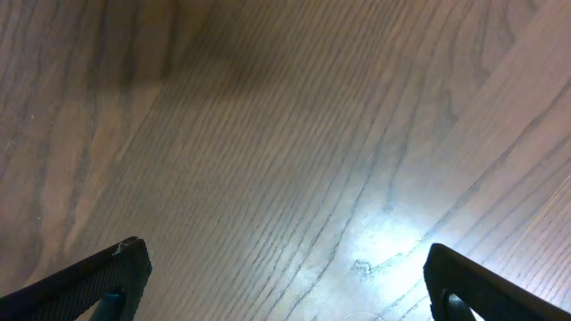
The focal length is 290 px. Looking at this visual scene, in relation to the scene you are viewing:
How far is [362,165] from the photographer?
0.670 ft

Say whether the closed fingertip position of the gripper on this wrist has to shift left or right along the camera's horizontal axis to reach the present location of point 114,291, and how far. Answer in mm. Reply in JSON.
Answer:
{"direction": "left", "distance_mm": 48}

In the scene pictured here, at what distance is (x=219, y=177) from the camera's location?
0.20 m

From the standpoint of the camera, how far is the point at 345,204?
20.9 centimetres

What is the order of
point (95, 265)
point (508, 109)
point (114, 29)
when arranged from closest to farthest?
1. point (95, 265)
2. point (114, 29)
3. point (508, 109)

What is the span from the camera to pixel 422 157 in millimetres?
205

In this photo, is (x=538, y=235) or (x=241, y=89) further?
(x=538, y=235)

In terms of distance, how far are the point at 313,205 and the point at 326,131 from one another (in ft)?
0.18

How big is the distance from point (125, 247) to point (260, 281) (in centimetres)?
15.2

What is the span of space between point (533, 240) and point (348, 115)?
176 millimetres

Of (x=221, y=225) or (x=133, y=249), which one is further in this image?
(x=221, y=225)

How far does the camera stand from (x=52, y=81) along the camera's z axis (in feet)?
0.61

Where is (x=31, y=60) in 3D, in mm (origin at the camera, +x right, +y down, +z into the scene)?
(-160, -63, 182)

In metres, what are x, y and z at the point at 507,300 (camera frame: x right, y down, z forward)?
(0.048, 0.030, 0.061)

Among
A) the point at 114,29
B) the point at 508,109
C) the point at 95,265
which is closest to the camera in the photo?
the point at 95,265

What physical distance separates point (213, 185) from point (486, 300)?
0.17m

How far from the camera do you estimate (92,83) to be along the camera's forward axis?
18.6 centimetres

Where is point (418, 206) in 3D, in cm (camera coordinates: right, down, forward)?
(10.0, 3.5, 21.2)

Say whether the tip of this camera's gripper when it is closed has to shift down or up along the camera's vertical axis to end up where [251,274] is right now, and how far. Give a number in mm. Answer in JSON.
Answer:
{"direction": "down", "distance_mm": 51}

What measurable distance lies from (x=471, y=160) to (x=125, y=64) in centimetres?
24.6

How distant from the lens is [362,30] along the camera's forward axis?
0.19m

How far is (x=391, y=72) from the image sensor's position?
0.19 m

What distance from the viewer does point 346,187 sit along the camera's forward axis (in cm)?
20.7

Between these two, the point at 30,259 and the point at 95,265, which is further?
the point at 30,259

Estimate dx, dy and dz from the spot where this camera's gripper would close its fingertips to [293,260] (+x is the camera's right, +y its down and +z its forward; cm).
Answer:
(0.8, 4.1, 12.1)

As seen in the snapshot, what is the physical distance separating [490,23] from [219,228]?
0.23m

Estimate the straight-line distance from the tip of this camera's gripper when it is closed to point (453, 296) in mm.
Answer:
50
